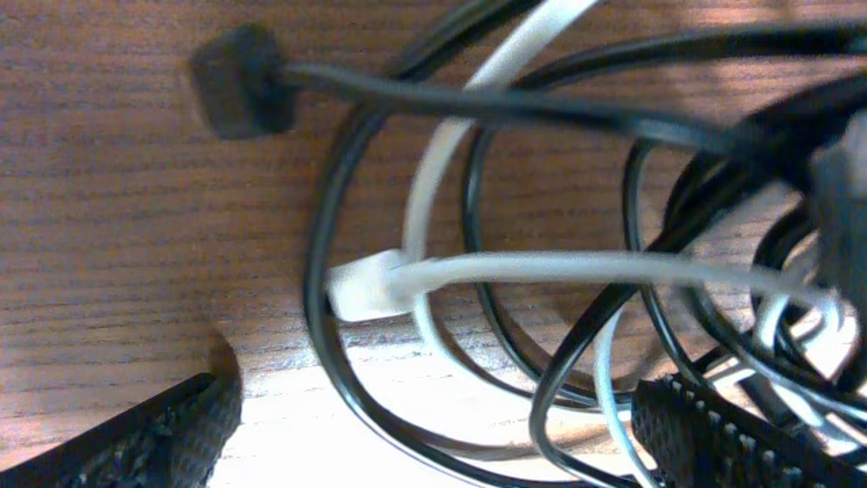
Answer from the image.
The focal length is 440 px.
Input: What width must the gripper clear to close on the black plug at pixel (233, 67) (m)?
Output: Approximately 0.016 m
